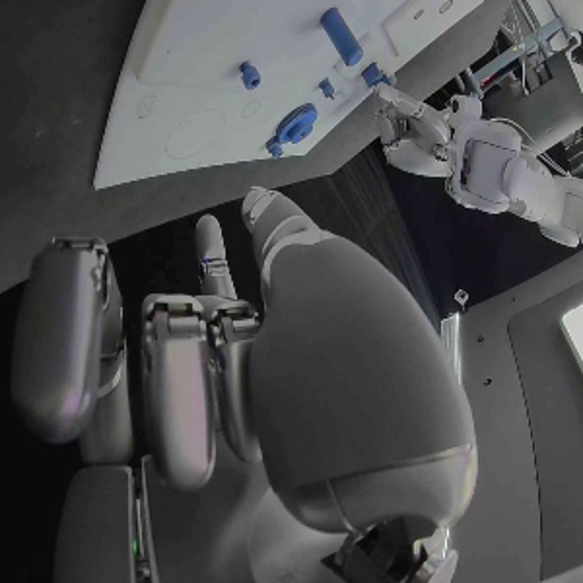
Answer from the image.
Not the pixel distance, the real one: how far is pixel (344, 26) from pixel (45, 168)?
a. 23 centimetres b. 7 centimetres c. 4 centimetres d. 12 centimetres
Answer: a
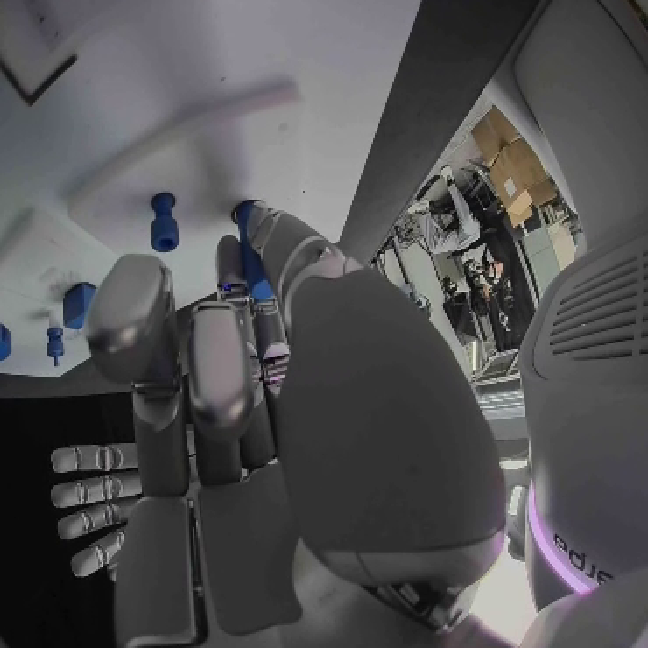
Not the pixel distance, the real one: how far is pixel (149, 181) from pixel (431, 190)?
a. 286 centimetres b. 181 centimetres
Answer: a
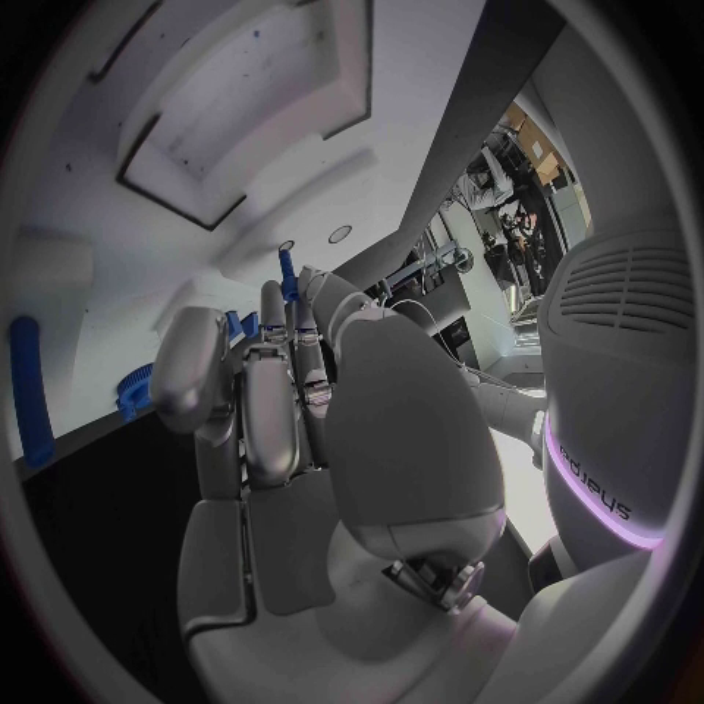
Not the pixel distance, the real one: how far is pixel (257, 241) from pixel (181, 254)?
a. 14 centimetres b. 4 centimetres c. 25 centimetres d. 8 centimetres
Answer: b
